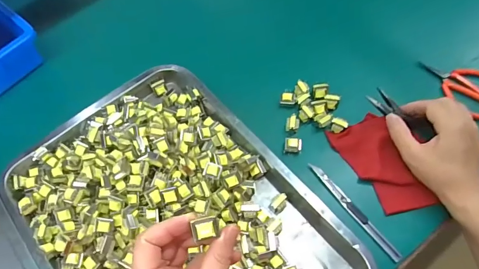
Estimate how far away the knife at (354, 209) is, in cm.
42.1
